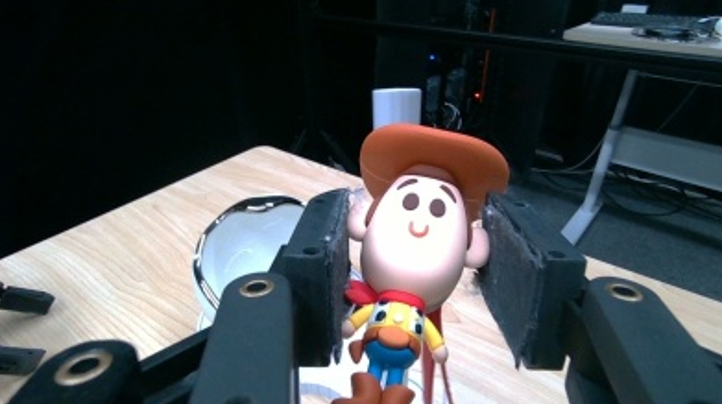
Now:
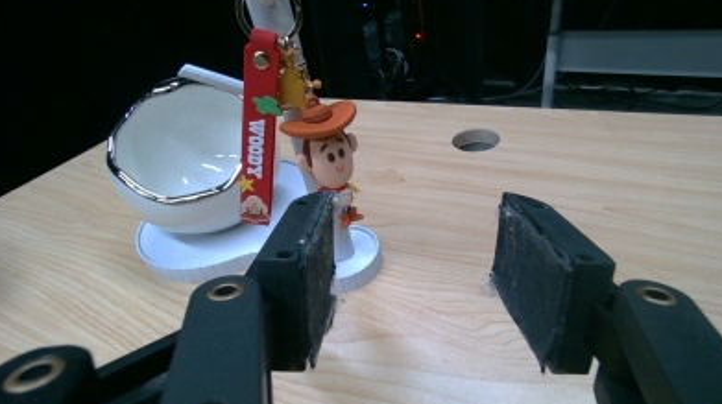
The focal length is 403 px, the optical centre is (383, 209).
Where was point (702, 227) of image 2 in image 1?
out of view
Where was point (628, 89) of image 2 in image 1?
[678, 190]
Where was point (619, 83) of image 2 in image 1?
[670, 182]
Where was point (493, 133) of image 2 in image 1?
hidden
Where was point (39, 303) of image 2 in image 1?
hidden
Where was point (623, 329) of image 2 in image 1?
on the gripper
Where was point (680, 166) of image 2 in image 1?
out of view
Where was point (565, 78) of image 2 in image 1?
[617, 167]
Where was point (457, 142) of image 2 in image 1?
hidden
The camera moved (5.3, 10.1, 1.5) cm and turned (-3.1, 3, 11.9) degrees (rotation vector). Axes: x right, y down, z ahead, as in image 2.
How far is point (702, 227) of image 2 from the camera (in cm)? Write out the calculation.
Same point in image 1: out of view, so can't triangulate
Depth by eye ≈ 28.1 cm
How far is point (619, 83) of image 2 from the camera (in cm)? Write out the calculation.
Same point in image 1: (670, 182)
Lens distortion: small
Without the rotation = (670, 182) rotated by (3.1, -3, -11.9) degrees = (628, 106)
Parallax in y = 106 − 83 = 23 px
Pixels from centre = 106 − 209 = -103 px
Depth = (focal length × move down − pixels from centre × move ahead) / parallax = (403 × 10.1 − (-103) × 1.5) / 23 = (4070.3 − (-154.5)) / 23 = 4224.8 / 23 = 183.7 cm
